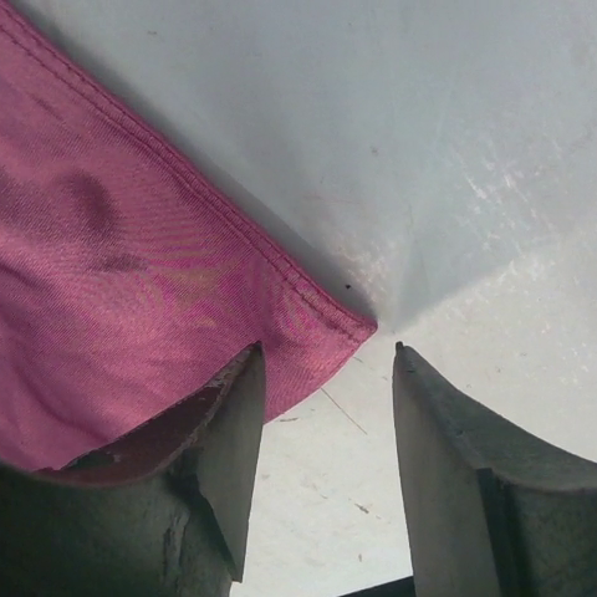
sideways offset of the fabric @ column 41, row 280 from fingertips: left by 8.3 centimetres
